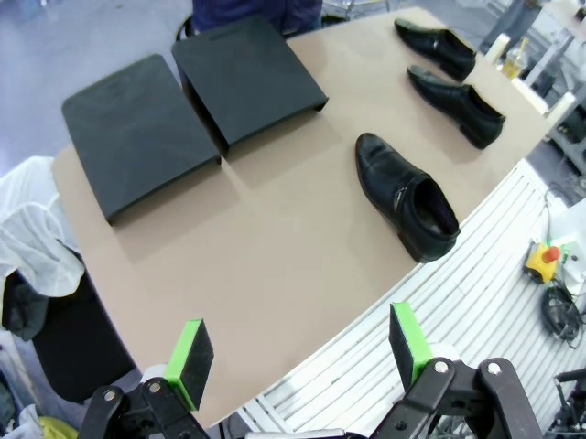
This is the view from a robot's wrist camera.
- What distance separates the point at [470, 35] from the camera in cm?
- 244cm
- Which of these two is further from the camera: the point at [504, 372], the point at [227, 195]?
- the point at [227, 195]
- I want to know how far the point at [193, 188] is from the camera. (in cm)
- 56cm
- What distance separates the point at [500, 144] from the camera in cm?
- 70cm
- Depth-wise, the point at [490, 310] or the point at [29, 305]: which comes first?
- the point at [490, 310]
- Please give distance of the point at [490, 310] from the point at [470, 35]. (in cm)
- 289cm
